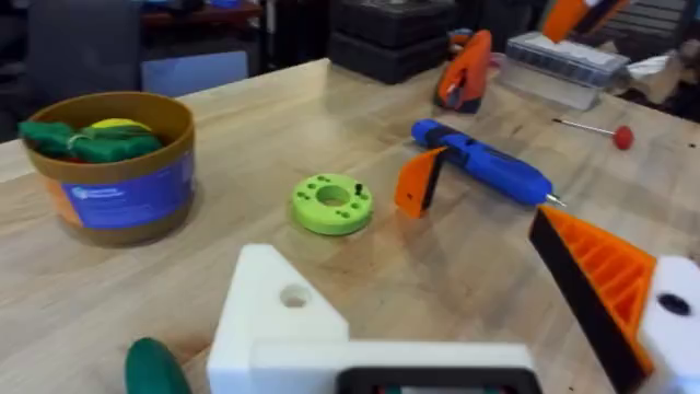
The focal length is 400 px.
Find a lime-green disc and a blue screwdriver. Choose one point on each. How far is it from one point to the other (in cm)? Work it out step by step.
Lime-green disc: at (331, 198), depth ≈ 46.0 cm
Blue screwdriver: at (492, 165), depth ≈ 49.3 cm
Gap in the image plane ≈ 20.2 cm
Depth gap = 49.3 - 46.0 = 3.3 cm
Straight-line distance = sqrt(gap in the image plane^2 + depth gap^2) = sqrt(20.2^2 + 3.3^2) = 20.5 cm
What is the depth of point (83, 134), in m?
0.336
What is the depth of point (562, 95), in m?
0.767
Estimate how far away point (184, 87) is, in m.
1.458
